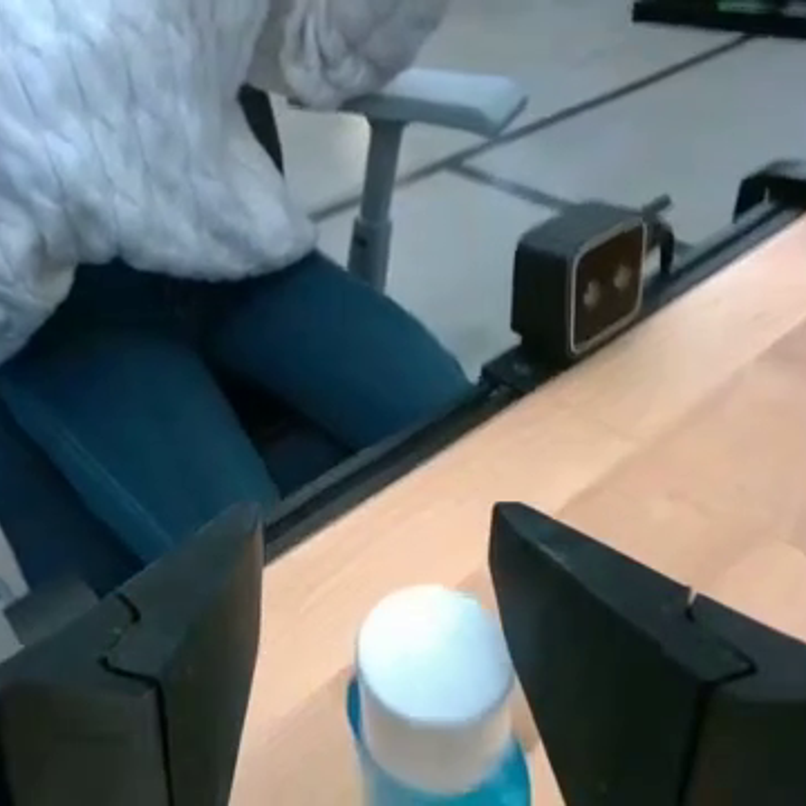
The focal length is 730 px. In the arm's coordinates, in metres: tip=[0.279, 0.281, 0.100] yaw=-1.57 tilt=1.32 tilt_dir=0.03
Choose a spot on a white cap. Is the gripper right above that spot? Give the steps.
White cap: pixel (435, 681)
Spot straight below the gripper: below the picture
Error right in the picture ≈ 0.007 m
Error up in the picture ≈ -0.018 m (as if seen from straight overhead; perspective puts the point's pixel above the landing spot)
Picture right, in the arm's axes = (cos(yaw), sin(yaw)) = (cos(-1.57), sin(-1.57)) = (0.001, -1.000)
Picture up, in the arm's axes = (-sin(yaw), cos(yaw)) = (1.000, 0.001)
Move = error right × picture right + error up × picture up = 0.007 × (0.001, -1.000) + (-0.018) × (1.000, 0.001) = (-0.018, -0.007) m
Goal = tip + move = (0.279, 0.281) + (-0.018, -0.007) = (0.261, 0.274) m
Length of the move = √((-0.018)² + (-0.007)²) = 0.019 m
Lined up (within 0.02 m)? 0.019 < 0.02, so yes
